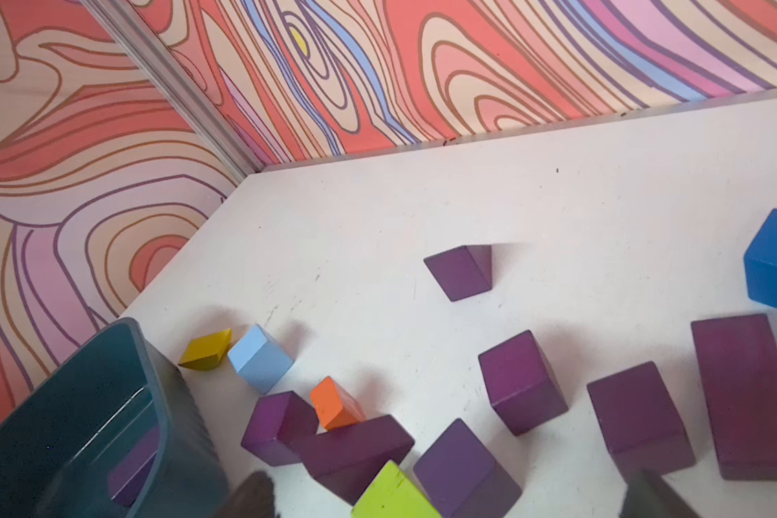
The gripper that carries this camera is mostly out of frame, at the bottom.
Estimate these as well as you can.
Prompt: How far is the fingertip position from the purple cube at (473, 490)?
Response: 4.3 inches

